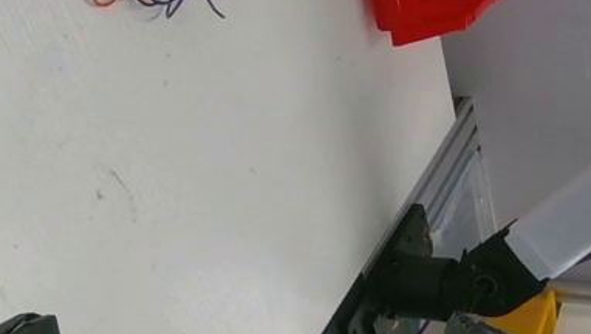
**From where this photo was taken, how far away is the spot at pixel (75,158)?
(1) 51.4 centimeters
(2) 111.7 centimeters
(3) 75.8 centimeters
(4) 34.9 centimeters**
4

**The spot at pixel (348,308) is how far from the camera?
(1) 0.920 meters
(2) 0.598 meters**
2

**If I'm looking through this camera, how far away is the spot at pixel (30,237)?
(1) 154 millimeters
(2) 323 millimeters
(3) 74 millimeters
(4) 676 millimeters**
2

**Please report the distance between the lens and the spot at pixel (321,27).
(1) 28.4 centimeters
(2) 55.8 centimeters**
2

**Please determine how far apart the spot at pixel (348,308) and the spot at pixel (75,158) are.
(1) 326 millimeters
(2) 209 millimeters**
1

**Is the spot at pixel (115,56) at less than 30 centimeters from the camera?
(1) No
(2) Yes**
1

